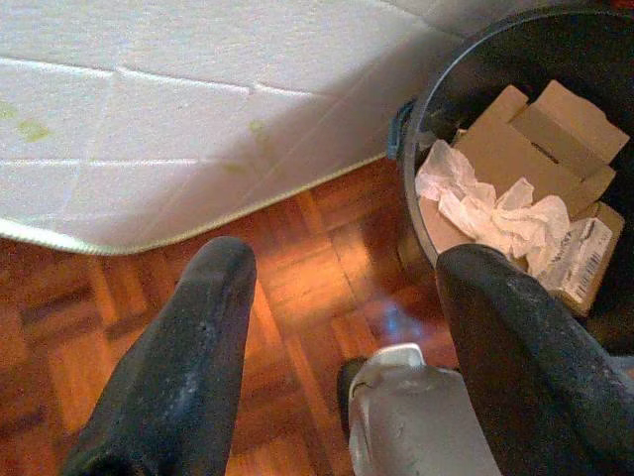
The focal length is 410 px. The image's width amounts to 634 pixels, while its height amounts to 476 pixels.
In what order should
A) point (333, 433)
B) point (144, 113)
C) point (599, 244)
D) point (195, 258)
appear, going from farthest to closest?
point (333, 433), point (599, 244), point (144, 113), point (195, 258)

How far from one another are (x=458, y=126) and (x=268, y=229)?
1.001ft

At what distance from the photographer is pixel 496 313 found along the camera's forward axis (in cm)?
7.3

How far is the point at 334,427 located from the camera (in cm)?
55.6

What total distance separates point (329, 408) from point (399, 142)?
0.396 metres

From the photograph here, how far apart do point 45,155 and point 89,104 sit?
67mm

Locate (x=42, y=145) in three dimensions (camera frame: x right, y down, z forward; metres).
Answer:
(-0.202, -0.069, 0.289)

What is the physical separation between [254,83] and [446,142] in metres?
0.254

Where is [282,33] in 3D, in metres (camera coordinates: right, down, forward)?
(-0.025, -0.146, 0.279)

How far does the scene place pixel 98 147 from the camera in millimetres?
316

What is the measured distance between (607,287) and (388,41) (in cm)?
33.6

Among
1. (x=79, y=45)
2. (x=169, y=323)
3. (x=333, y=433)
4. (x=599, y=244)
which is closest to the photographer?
(x=169, y=323)

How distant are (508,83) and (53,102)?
1.346 ft

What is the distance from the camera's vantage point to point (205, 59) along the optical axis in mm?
272

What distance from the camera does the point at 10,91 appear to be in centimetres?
23.4

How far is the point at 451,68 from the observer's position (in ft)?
1.075

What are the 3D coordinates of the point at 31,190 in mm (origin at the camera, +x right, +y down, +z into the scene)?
(-246, -42, 338)

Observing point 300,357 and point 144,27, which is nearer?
point 144,27

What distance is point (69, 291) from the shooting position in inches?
23.85

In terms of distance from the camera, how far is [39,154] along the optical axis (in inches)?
11.67

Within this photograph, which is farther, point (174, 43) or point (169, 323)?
point (174, 43)

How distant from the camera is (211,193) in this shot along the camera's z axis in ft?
1.612

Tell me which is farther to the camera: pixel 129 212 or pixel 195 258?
pixel 129 212
